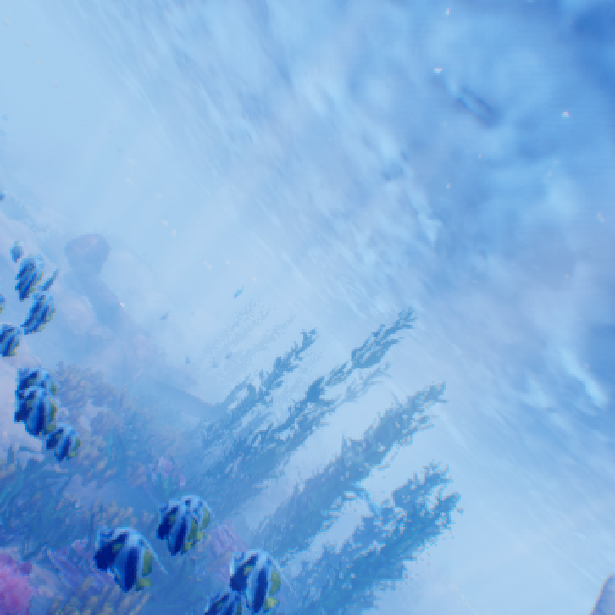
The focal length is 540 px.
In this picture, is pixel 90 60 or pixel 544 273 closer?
pixel 544 273

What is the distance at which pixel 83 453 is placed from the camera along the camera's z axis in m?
11.8

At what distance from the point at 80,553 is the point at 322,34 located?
1483 centimetres

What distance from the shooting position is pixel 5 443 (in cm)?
1082

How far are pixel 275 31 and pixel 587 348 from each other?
46.8 feet

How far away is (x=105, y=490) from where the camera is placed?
1171 centimetres

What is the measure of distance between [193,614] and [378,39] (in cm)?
1373

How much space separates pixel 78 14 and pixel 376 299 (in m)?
31.8

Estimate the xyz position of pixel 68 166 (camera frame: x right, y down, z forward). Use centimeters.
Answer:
(-2157, -1252, 4727)

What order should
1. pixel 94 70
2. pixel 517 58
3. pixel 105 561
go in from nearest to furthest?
pixel 105 561 < pixel 517 58 < pixel 94 70

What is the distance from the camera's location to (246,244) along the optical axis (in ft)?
199

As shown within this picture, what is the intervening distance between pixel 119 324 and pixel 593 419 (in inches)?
786

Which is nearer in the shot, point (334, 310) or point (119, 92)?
point (334, 310)

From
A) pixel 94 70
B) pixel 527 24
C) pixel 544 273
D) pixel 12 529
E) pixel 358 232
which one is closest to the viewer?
pixel 12 529

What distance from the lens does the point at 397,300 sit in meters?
30.2

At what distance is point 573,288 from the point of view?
15.8 m

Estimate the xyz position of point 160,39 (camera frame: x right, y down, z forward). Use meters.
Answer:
(-8.09, -14.38, 29.22)

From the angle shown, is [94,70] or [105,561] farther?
[94,70]

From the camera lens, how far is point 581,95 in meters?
10.8

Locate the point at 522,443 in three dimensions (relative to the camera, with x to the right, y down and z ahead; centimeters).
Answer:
(1186, 767, 3134)

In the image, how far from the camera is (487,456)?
4175 centimetres

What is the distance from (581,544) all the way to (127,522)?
37805 millimetres

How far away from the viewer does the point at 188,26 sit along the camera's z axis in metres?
24.3
